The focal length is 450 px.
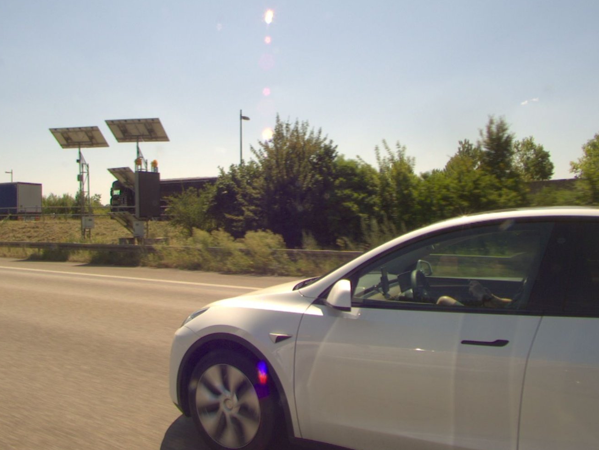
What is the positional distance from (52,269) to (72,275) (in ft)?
7.74

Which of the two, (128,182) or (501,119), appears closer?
(501,119)

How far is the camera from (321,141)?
69.5 feet

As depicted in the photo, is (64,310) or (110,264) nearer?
(64,310)

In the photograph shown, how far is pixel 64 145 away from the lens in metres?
23.7

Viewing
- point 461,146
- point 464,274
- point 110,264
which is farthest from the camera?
point 461,146

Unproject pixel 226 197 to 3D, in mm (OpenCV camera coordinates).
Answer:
(-3457, -1268, 21066)

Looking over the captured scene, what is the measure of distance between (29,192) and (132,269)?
33925 millimetres

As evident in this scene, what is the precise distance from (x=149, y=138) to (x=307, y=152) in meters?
7.74

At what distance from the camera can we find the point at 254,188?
71.3 ft

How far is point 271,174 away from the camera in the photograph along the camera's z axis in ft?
63.0

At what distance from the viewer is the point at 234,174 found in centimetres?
2166

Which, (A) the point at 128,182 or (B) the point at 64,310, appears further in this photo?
(A) the point at 128,182

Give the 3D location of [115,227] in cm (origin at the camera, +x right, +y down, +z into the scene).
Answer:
(-1140, 17, 2701)

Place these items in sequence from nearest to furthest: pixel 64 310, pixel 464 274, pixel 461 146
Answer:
pixel 464 274
pixel 64 310
pixel 461 146

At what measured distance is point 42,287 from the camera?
11.0 m

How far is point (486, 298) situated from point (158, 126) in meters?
19.3

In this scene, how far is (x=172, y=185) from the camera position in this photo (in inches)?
1291

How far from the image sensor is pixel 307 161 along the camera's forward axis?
67.1 ft

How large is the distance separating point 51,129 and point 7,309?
58.1 feet

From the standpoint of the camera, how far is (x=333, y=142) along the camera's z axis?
20.4m

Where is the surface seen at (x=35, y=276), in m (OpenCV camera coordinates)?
(-8.27, 1.53, 13.46)

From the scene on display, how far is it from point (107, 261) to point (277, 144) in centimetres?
850
